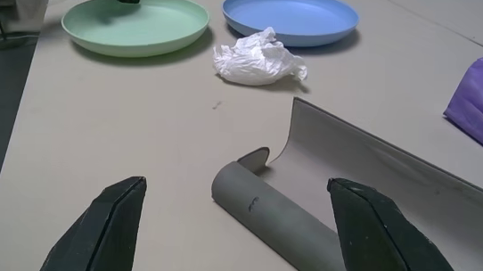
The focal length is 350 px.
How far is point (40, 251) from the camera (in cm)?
20.8
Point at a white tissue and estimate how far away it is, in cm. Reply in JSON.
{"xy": [259, 61], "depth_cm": 35.8}
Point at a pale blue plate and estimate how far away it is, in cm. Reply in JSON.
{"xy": [305, 19], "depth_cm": 52.3}
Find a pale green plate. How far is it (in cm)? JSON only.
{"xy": [164, 23], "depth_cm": 50.3}
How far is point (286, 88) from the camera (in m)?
0.373
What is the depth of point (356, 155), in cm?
24.7
